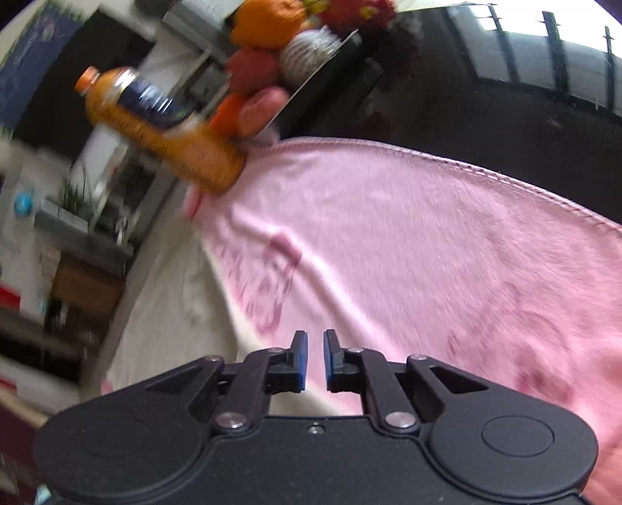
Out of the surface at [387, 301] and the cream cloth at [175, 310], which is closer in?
The surface at [387, 301].
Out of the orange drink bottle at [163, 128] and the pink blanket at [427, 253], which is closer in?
The pink blanket.
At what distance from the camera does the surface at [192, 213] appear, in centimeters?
44.7 cm or so.
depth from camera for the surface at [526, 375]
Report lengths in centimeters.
It's 11.2 cm away.
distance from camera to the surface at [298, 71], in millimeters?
The surface at [298, 71] sits about 324 mm away.
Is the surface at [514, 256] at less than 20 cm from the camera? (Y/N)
Y
